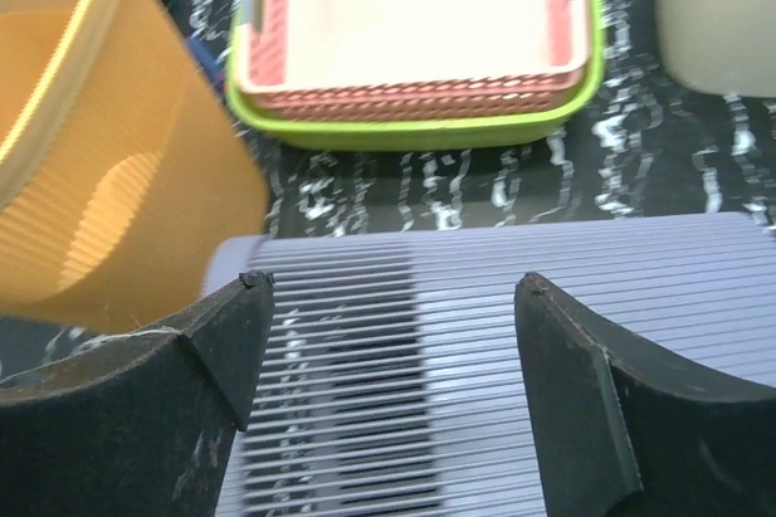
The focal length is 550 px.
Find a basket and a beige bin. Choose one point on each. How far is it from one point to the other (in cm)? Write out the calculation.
Basket: pixel (415, 10), depth ≈ 55.4 cm
Beige bin: pixel (74, 184), depth ≈ 28.3 cm
Gap in the image plane ≈ 26.3 cm
Depth gap = 55.4 − 28.3 = 27.1 cm
Total distance = √(gap in the image plane² + depth gap²) = √(26.3² + 27.1²) = 37.8 cm
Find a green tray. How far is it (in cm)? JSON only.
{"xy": [508, 130], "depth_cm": 49.5}
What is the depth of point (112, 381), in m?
0.074
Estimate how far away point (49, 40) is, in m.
0.437
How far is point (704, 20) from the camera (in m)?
0.500
